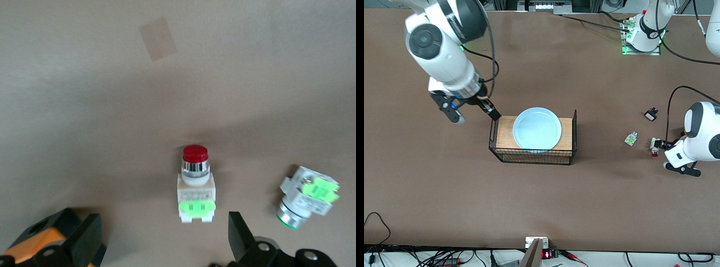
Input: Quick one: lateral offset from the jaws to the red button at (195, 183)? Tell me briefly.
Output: 1.0 in right, more or less.
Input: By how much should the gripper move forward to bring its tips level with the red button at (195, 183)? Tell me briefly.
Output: 1.6 in in the pointing direction.
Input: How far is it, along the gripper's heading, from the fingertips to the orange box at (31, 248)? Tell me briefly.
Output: Approx. 1.3 in.
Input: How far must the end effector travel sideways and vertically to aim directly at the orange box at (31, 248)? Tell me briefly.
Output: I'd say 5.1 in left and 1.9 in down.
